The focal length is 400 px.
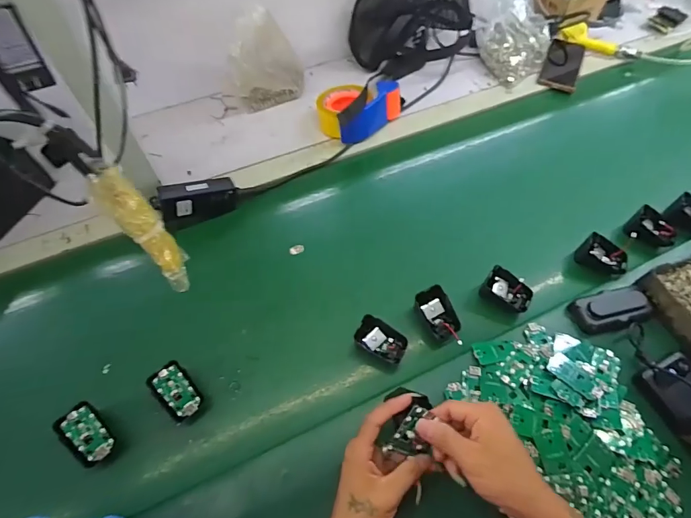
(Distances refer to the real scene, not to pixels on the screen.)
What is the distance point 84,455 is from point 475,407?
44.0 centimetres

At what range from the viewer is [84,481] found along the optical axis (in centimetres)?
58.2

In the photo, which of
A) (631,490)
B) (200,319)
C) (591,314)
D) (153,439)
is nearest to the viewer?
(631,490)

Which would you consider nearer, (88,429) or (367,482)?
(367,482)

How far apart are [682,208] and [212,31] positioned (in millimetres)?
874

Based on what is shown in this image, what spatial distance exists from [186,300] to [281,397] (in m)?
0.30

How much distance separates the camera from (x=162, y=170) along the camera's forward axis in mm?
691

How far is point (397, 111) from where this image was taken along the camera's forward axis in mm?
769

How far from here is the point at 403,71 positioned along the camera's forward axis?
84.7 centimetres

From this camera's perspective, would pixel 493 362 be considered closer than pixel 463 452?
No

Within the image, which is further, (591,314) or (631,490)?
(591,314)

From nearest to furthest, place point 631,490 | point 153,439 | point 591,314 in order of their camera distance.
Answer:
1. point 631,490
2. point 591,314
3. point 153,439

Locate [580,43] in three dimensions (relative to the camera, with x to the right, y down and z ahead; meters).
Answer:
(0.534, -0.489, 0.908)

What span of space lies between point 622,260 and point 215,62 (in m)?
0.80

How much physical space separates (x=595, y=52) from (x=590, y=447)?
2.828ft

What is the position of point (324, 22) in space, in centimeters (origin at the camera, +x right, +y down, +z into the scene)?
(-4.5, -51.7, 87.4)

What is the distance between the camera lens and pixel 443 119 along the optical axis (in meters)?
0.79

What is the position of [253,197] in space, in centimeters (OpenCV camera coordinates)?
(-15.8, -10.6, 68.8)

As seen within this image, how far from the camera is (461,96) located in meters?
0.82

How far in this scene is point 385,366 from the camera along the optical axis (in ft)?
1.75

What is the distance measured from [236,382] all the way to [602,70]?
0.96 metres

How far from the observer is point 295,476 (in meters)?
0.46

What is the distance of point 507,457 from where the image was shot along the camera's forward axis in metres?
0.37
